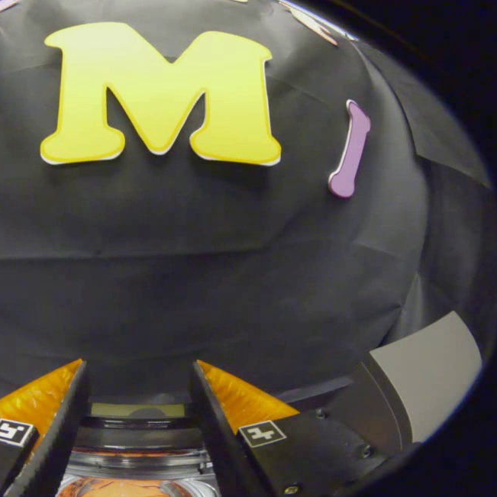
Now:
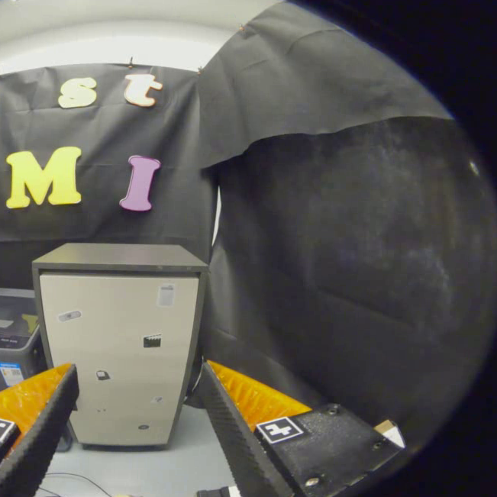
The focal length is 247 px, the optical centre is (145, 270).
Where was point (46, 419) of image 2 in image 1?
on the gripper
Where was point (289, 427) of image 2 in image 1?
on the gripper
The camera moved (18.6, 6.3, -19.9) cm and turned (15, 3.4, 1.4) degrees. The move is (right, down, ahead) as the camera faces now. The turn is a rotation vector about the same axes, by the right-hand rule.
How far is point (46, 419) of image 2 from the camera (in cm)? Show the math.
In image 1: it moves with the camera, so can't triangulate
Depth ≈ 7.8 cm
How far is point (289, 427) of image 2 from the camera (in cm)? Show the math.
In image 1: it moves with the camera, so can't triangulate
Depth ≈ 5.9 cm
